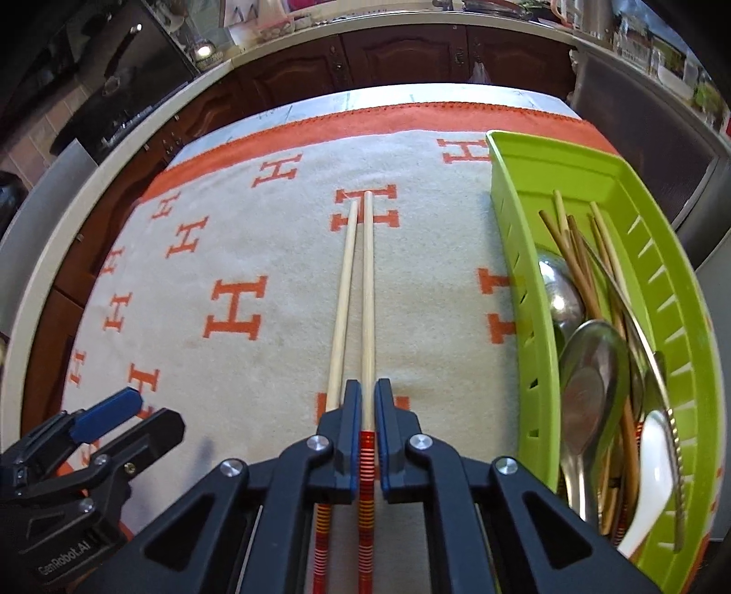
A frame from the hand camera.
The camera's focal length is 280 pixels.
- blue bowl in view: 0
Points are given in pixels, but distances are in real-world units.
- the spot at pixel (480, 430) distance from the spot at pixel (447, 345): 4.4 cm
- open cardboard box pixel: Not in this picture
